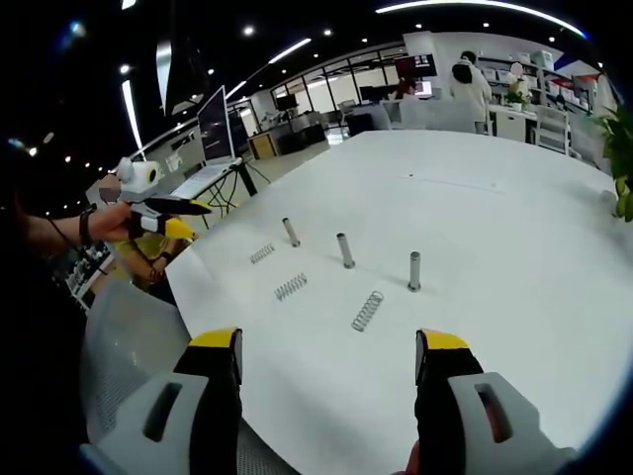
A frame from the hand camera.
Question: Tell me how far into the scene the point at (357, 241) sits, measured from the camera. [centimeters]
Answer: 35.3

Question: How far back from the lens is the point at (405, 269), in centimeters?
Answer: 27.7

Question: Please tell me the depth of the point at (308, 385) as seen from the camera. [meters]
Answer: 0.187

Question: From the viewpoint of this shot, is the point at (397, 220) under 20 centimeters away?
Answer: No.

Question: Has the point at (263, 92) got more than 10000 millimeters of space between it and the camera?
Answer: No.

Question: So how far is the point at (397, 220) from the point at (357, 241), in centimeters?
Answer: 8.8

